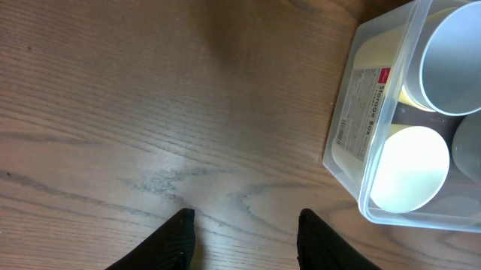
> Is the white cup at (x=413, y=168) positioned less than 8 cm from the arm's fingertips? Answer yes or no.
No.
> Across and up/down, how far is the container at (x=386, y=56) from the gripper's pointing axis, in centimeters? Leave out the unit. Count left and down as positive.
[-11.3, -4.6]
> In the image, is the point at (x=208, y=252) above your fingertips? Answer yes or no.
No.
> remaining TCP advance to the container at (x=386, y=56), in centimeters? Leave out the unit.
12.7
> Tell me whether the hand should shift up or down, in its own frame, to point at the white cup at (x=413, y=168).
down
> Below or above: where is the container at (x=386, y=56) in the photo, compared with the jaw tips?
Above.
